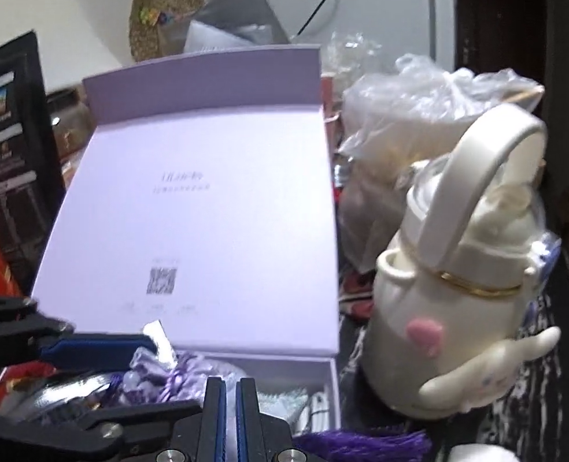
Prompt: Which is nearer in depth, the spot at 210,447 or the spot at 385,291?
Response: spot at 210,447

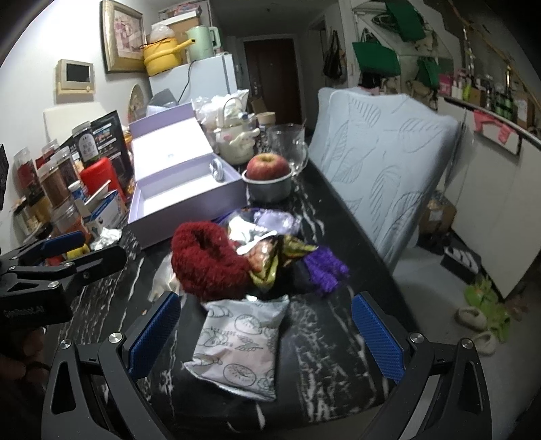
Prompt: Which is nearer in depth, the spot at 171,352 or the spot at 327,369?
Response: spot at 327,369

